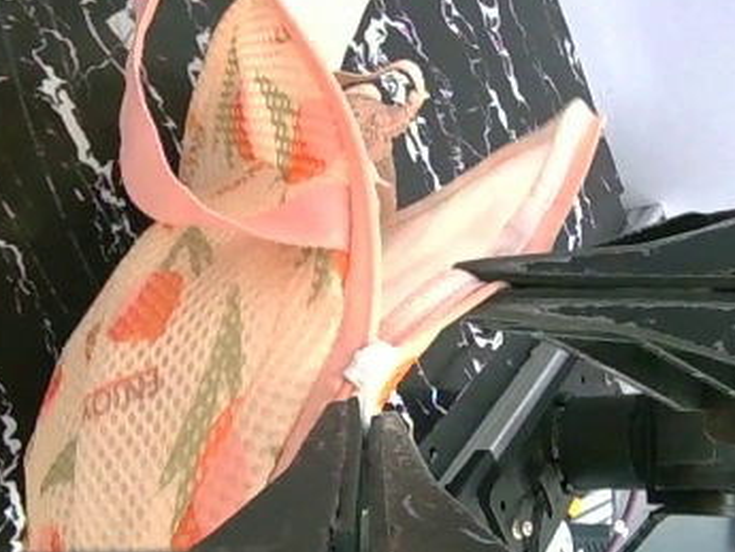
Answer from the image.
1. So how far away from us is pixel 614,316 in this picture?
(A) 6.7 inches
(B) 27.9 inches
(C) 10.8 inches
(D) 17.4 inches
A
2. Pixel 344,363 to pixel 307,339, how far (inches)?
0.5 inches
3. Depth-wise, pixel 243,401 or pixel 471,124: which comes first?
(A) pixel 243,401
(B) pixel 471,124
A
